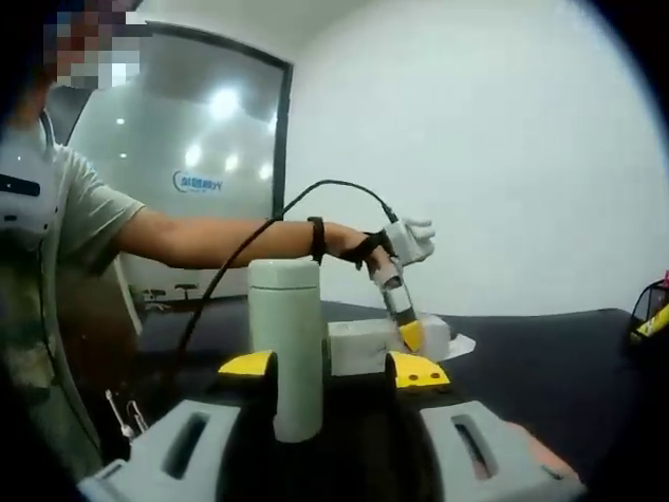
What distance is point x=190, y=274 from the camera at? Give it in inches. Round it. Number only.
32

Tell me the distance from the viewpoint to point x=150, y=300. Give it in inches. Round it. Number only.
27

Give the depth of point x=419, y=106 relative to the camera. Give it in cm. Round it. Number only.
62

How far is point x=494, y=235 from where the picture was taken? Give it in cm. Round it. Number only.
49

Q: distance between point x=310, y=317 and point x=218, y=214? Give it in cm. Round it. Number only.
93

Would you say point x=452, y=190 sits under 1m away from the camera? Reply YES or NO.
YES

